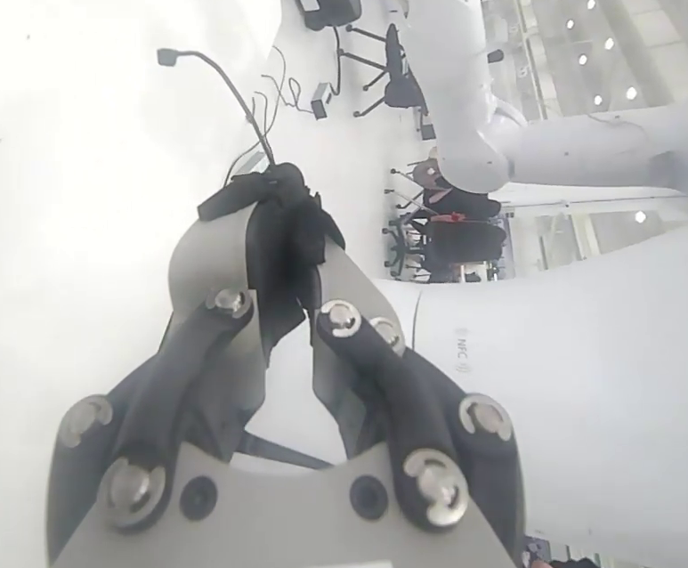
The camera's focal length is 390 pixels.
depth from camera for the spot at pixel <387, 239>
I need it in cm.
about 422.5 cm
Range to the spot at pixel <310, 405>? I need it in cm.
about 38.3 cm
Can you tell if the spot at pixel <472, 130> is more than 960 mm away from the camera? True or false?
false
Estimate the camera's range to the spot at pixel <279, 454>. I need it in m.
about 0.407 m
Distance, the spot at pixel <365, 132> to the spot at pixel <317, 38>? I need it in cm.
about 119.8 cm
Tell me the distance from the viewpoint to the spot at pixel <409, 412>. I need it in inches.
about 3.0 in
